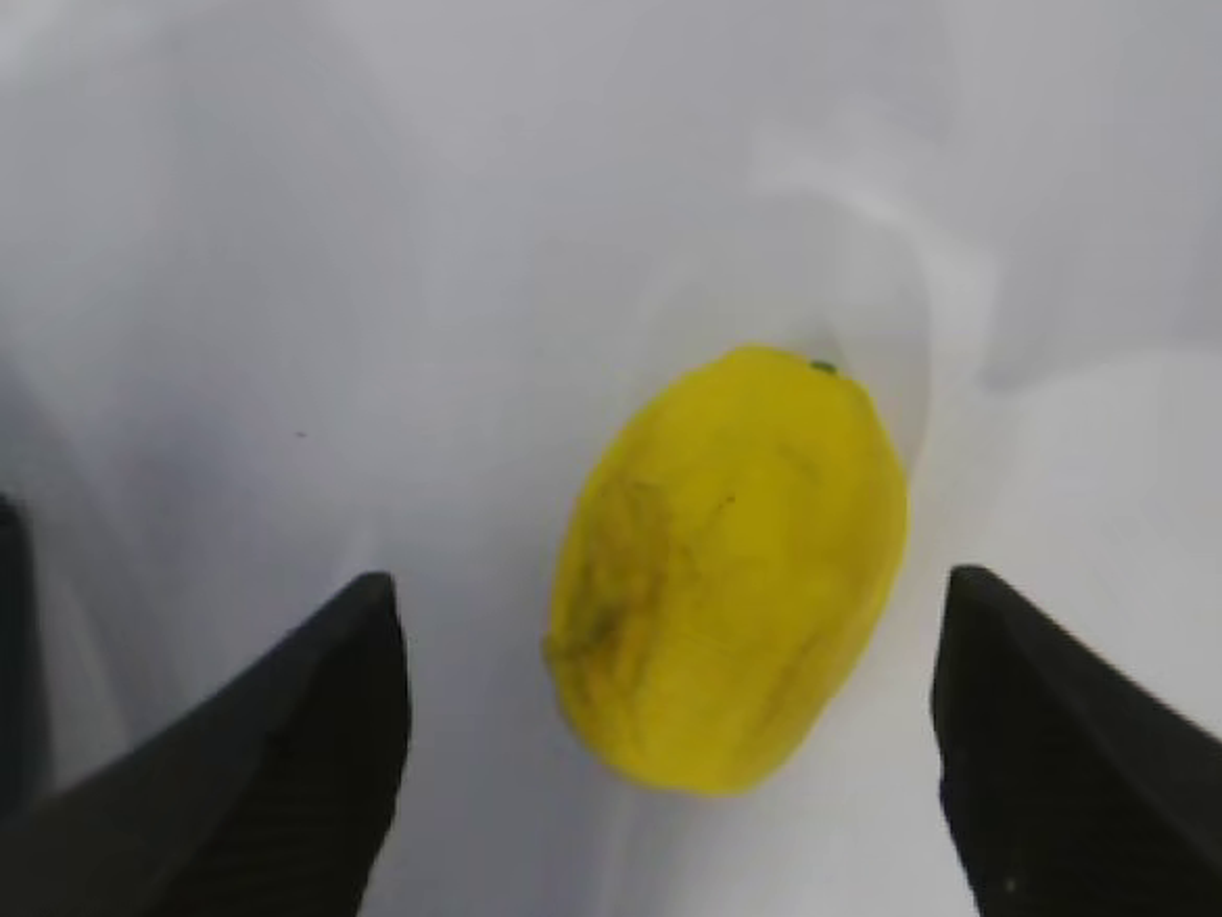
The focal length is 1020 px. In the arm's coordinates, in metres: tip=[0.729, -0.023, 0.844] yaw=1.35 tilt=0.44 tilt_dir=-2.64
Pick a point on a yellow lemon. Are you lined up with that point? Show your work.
Yellow lemon: pixel (732, 552)
Going straight down, the gripper lands at: (697, 604)
Error right in the image ≈ 0.005 m
Error up in the image ≈ 0.007 m
Image right, in the arm's axes = (cos(yaw), sin(yaw)) = (cos(1.35), sin(1.35)) = (0.219, 0.976)
Image up, in the arm's axes = (-sin(yaw), cos(yaw)) = (-0.976, 0.219)
Move = error right · image right + error up · image up = 0.005 · (0.219, 0.976) + 0.007 · (-0.976, 0.219) = (-0.006, 0.006) m
Goal = tip + move = (0.729, -0.023) + (-0.006, 0.006) = (0.723, -0.017) m
Length of the move = √((-0.006)² + 0.006²) = 0.008 m
Lined up (within 0.02 m)? 0.008 < 0.02, so yes
